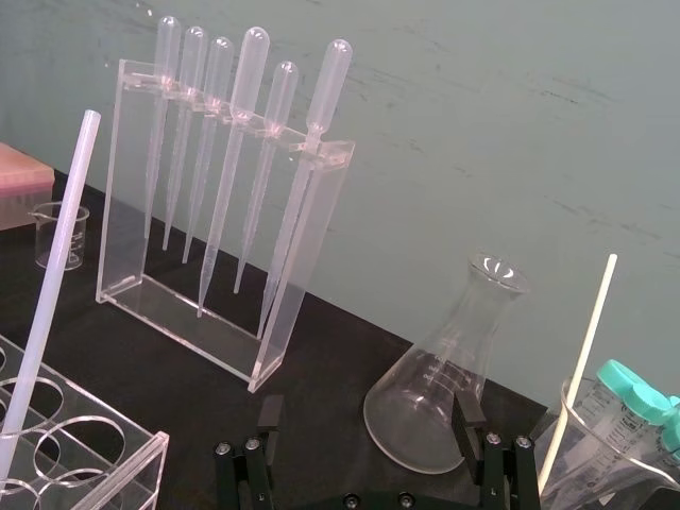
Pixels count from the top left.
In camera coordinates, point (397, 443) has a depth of 29.3 centimeters.
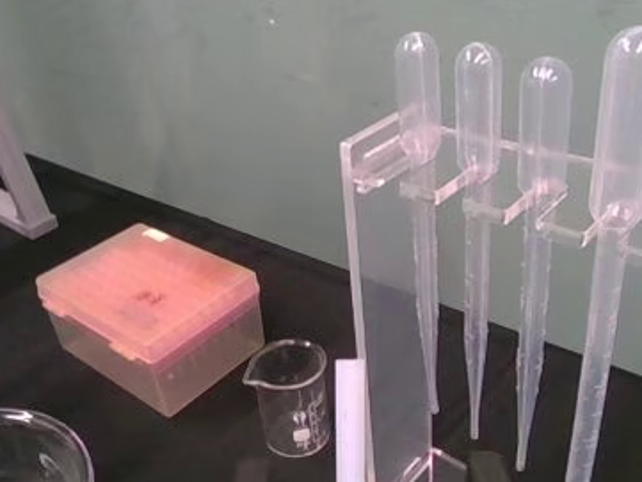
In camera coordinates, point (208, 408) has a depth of 39.9 centimeters.
